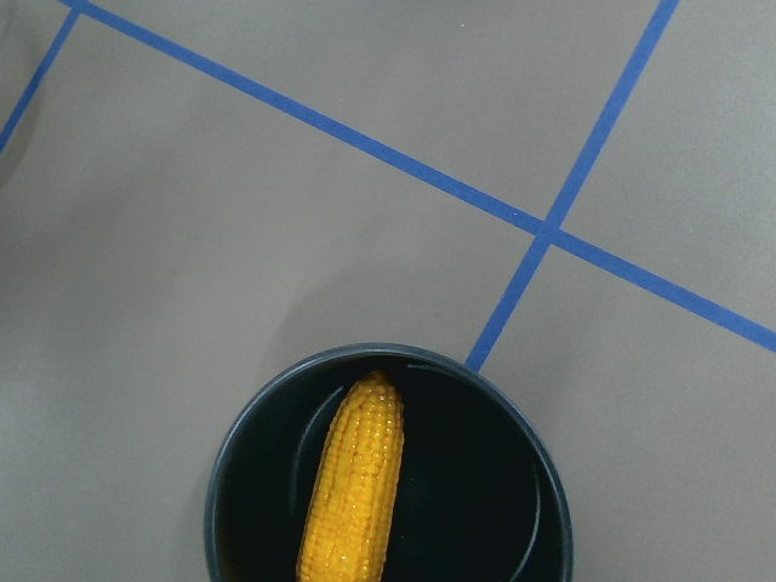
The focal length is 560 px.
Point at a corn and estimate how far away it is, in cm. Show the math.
Location: (354, 494)
Opposite edges: (317, 471), (396, 488)
Size in the image = √((396 - 317)² + (488 - 471)²) = 81 px
Real size ≈ 4.5 cm
Depth = focal length · real size / size in the image = 560 · 4.5 / 81 = 31.1 cm
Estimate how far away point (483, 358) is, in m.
0.339
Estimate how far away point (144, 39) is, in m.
0.420
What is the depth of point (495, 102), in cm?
35.6
